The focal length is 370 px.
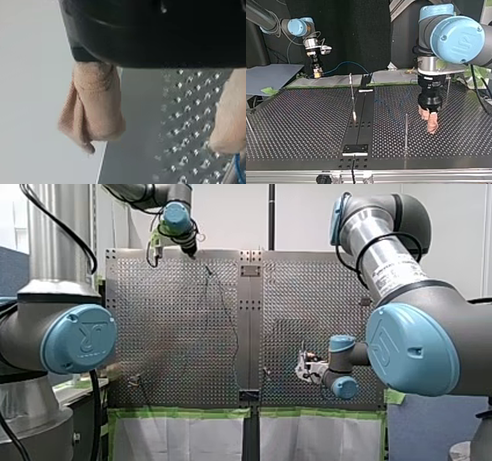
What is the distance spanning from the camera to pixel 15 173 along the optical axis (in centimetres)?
33.1

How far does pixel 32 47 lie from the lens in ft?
1.428

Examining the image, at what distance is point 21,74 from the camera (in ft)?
1.336

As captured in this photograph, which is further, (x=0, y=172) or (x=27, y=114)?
(x=27, y=114)

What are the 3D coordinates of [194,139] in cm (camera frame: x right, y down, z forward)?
(6.9, 4.6, 35.4)

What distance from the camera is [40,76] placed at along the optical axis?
40.6 cm

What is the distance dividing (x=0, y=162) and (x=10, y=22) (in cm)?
19.2

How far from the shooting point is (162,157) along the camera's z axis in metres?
0.342

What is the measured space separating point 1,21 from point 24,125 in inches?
6.29

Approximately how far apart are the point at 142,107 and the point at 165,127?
32 mm

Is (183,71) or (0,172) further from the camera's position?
(183,71)

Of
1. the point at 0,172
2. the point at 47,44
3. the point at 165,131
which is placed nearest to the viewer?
the point at 0,172

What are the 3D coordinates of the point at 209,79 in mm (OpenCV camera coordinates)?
(95, -14, 406)

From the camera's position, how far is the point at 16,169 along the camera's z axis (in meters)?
0.334

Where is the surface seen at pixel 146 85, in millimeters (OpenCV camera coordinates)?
(25, -7, 399)

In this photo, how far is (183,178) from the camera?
0.329 meters

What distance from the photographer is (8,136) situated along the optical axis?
356mm

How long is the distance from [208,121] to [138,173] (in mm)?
92

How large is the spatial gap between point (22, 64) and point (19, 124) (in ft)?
0.262

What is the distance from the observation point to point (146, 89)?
396 millimetres

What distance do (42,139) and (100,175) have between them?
6.7 cm

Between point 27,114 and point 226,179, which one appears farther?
point 27,114

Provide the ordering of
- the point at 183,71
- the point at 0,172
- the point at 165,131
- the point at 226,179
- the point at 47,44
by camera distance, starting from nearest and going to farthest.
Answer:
the point at 226,179
the point at 0,172
the point at 165,131
the point at 183,71
the point at 47,44
